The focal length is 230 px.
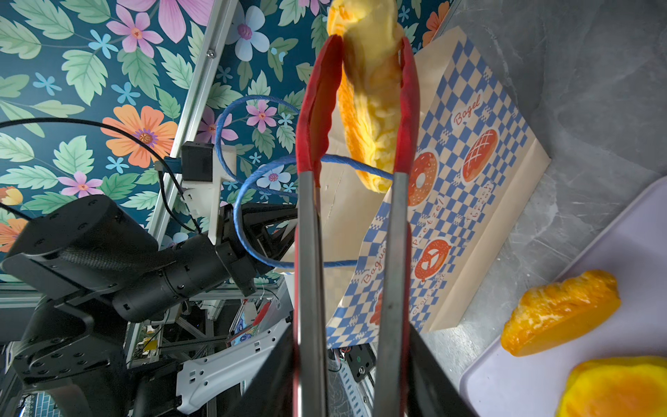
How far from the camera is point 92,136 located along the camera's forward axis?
0.417 metres

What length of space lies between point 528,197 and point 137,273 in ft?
1.533

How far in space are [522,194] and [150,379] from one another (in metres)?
0.618

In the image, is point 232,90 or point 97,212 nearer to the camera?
point 97,212

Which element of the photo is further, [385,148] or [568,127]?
[568,127]

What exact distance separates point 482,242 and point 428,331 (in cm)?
14.0

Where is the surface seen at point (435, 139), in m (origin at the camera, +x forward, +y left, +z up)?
(0.192, -0.071, 0.048)

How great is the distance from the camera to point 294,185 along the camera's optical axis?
66.5 centimetres

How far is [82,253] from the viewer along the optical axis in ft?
0.578

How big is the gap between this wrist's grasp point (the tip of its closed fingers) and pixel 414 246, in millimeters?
161

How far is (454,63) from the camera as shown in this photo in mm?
171

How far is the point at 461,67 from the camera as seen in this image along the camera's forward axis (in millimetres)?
177

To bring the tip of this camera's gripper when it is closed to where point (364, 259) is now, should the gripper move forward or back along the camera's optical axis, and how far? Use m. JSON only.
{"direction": "forward", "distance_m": 0.104}

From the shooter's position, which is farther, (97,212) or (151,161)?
(151,161)

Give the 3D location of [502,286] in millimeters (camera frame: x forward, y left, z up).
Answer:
(344, -225, -118)

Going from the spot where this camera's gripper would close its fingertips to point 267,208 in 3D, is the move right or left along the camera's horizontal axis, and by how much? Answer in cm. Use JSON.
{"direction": "left", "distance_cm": 9.4}

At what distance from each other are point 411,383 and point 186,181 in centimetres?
23.8

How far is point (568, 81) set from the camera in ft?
1.094

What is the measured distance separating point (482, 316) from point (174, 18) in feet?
2.167

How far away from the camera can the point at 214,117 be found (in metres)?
0.486

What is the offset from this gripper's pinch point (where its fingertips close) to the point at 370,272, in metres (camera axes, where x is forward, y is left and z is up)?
(0.117, -0.021, -0.009)

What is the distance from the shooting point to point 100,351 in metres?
0.221

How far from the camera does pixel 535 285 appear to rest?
0.316 meters

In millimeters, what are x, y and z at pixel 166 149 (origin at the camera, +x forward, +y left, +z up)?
(478, 374, 100)

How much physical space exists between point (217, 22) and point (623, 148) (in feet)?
1.953

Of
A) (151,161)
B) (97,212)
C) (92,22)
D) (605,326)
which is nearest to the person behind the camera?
(97,212)

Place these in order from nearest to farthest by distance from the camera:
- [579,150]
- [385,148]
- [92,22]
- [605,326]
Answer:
[385,148], [605,326], [579,150], [92,22]
